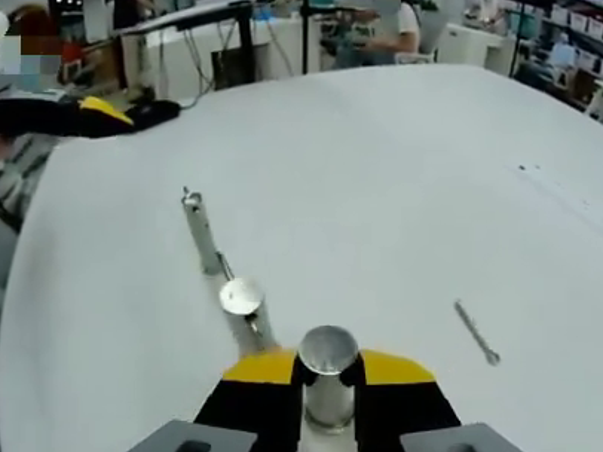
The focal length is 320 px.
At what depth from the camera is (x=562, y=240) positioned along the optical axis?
22.5 centimetres

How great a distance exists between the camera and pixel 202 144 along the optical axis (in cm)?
37.9

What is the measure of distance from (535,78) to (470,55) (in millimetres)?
1337

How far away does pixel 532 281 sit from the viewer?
0.195 metres

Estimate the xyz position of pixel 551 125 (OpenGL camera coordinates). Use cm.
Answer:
(49.8, 19.7, -45.9)

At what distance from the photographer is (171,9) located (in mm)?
3667

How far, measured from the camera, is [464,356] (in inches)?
6.30

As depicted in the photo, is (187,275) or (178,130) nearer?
(187,275)

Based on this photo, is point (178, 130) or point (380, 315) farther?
point (178, 130)

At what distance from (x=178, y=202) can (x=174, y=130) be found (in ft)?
0.635

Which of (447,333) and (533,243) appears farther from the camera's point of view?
(533,243)

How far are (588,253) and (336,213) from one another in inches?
10.03

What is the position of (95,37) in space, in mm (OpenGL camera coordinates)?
(-3441, 2997, -3650)

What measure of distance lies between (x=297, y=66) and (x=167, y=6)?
3500 millimetres

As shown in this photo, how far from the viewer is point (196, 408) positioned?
0.145m

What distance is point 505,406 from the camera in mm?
130

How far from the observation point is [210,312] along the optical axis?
194 mm

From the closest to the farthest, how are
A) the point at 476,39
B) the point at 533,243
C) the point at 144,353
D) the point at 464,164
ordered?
the point at 144,353 → the point at 533,243 → the point at 464,164 → the point at 476,39

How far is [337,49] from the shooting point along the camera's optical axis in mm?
2135

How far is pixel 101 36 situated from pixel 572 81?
707.0cm

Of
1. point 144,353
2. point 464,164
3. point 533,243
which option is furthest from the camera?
point 464,164

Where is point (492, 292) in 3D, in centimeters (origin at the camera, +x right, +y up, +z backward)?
(13.6, -4.9, -19.3)

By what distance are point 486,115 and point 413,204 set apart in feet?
1.129
